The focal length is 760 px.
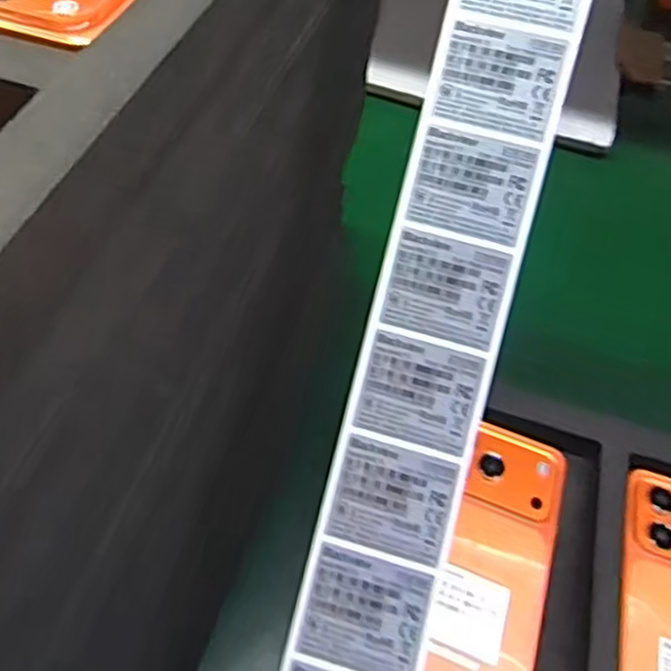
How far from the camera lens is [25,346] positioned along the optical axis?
0.157 metres

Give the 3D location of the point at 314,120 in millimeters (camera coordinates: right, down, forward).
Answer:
(-9, -95, 318)

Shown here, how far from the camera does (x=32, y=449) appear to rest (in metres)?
0.177

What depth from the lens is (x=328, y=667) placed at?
10.87 inches

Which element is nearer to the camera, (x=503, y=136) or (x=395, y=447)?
(x=503, y=136)

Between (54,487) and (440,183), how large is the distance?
0.152 m

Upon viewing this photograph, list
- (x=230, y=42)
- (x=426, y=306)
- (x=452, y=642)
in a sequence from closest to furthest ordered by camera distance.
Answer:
(x=230, y=42), (x=426, y=306), (x=452, y=642)

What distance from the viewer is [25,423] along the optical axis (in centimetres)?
16.9

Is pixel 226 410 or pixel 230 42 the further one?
pixel 226 410

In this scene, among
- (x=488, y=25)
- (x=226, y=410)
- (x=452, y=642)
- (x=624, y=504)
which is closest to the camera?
(x=488, y=25)

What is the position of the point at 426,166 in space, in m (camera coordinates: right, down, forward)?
(0.032, -0.060, 0.257)

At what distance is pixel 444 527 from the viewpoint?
0.275 m

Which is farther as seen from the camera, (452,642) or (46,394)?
(452,642)

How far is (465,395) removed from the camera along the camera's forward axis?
271mm

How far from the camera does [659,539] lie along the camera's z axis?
43.4 centimetres

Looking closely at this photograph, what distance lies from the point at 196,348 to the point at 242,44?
10.5 centimetres

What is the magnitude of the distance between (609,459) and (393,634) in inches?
8.86

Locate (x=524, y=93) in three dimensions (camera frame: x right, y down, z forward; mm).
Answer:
(64, -82, 245)

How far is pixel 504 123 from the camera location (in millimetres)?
249

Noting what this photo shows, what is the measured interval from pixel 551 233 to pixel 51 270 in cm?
126.6

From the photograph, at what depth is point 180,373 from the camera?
256mm

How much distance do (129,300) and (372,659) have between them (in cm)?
15.2

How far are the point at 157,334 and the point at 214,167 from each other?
51 millimetres
